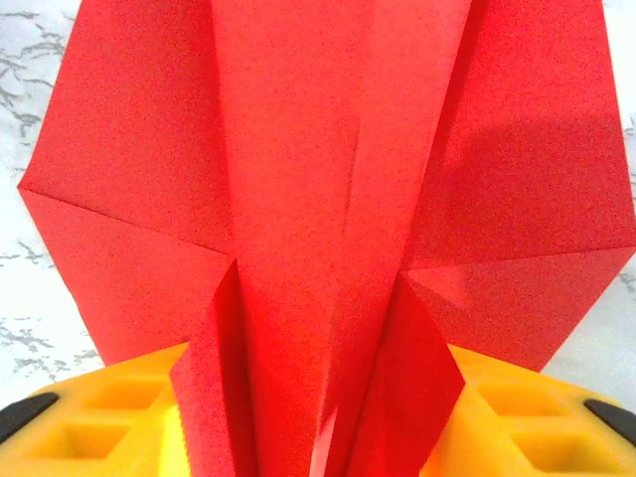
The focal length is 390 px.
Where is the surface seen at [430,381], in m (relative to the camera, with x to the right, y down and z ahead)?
(0.023, 0.029, 0.078)

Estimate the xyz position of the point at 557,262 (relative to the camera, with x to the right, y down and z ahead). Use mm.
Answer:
(57, 6, 91)

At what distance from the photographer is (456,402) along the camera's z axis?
0.212 feet

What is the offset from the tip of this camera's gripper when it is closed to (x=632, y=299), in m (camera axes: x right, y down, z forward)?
(0.081, -0.013, 0.004)

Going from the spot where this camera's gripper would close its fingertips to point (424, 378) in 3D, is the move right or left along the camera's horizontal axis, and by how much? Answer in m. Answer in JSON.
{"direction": "right", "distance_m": 0.021}

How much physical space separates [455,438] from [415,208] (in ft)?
0.162

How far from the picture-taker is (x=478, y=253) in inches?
3.66

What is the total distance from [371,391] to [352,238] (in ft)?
0.132

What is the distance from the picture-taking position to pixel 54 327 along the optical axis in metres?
0.092

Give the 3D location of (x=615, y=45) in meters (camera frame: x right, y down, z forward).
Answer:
(0.080, -0.051, 0.103)

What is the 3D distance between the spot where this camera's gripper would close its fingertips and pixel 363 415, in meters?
0.018

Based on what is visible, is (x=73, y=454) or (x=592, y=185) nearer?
(x=73, y=454)

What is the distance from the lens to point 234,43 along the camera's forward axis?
8.0 centimetres

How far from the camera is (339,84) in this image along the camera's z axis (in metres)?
0.076

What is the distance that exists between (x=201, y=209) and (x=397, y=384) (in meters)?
0.061

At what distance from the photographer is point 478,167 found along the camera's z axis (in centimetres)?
9.2

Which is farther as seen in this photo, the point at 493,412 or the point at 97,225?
the point at 97,225

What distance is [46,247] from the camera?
0.304 ft

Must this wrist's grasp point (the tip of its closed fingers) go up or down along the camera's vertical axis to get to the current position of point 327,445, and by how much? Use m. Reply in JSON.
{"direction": "down", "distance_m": 0.019}

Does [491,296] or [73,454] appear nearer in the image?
[73,454]

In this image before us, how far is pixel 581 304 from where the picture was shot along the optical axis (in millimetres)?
91

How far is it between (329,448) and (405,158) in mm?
70

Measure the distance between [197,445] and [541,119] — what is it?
3.96 inches

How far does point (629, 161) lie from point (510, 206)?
1.62 inches

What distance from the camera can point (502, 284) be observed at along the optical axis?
0.092 meters
